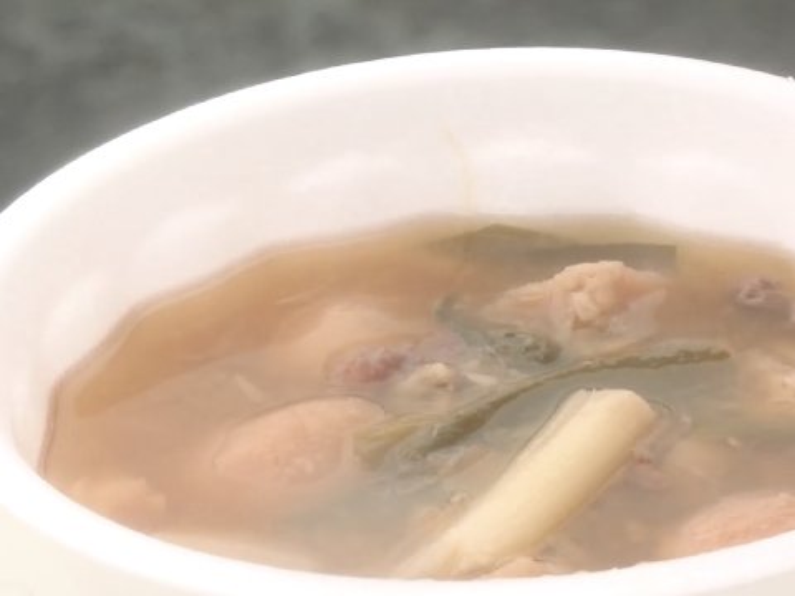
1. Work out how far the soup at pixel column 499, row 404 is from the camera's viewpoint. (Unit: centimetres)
25.3
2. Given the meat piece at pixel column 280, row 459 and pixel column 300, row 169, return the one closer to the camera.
meat piece at pixel column 280, row 459
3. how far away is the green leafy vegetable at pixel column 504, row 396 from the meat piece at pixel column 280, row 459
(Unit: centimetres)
3.1
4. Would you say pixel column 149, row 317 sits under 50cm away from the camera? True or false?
True
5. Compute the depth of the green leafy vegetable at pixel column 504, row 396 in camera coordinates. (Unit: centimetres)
25.4
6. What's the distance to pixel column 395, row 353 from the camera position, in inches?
10.5
